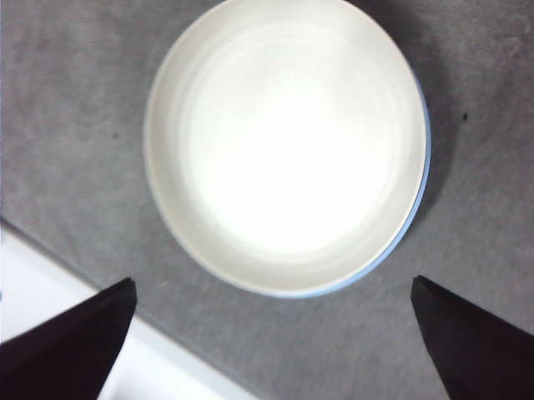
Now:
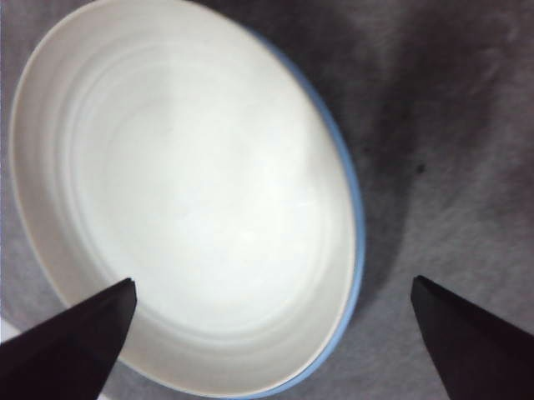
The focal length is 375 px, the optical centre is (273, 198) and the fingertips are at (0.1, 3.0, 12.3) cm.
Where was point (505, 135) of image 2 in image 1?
[522, 92]
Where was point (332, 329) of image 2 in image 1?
[392, 237]
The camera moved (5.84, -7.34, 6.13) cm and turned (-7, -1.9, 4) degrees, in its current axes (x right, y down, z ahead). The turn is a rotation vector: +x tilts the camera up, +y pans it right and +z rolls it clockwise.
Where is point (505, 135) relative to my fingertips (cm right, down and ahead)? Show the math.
Match in image 1: (522, 92)
Lens distortion: small
With the camera's turn undone = (522, 92) rotated by (7, 1.9, -4) degrees = (542, 18)
Parallax in y = 18 - 135 = -117 px
Pixels from centre = 18 - 198 = -180 px
Depth = (focal length * move down - pixels from centre * move ahead) / parallax = (375 * (-7.34) - (-180) * 6.13) / (-117) = (-2752.5 - (-1103.4)) / (-117) = -1649.1 / (-117) = 14.1 cm
Right of the camera = (x - centre x) * depth / focal length = (505 - 273) * 14.1 / 375 = 8.7 cm
Down from the camera = (y - centre y) * depth / focal length = (135 - 198) * 14.1 / 375 = -2.4 cm
Offset = (right, down, depth) - fingertips = (8.7, -2.4, 14.1) - (0.1, 3.0, 12.3) = (8.6, -5.4, 1.8) cm
If I closed now, would that point be between the fingertips? no
